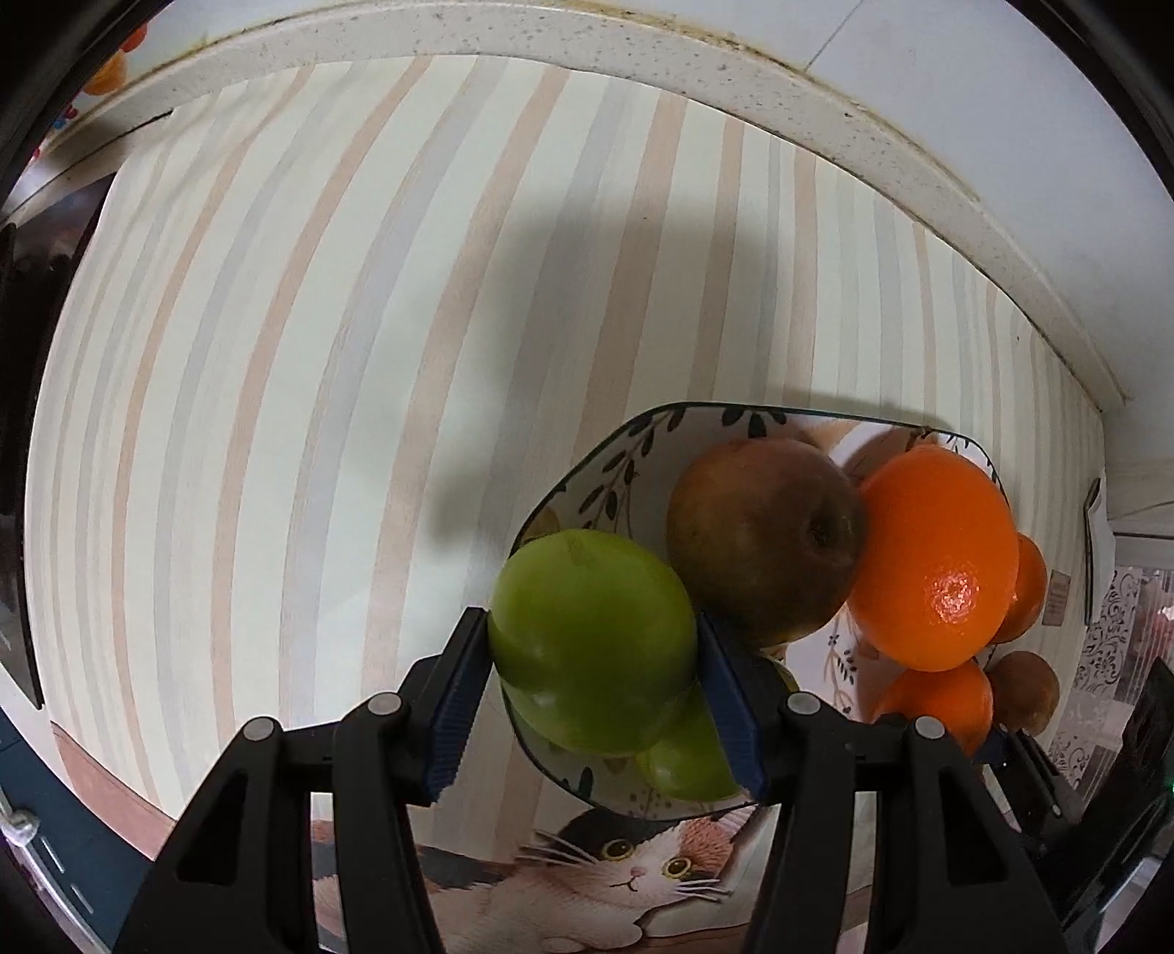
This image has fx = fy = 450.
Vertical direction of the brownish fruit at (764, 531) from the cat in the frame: up
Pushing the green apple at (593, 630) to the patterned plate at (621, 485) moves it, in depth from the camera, farther
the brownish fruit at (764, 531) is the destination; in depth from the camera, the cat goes closer
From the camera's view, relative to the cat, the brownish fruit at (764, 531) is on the right.
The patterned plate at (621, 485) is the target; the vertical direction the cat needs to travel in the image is up.
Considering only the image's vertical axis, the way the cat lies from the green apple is down.
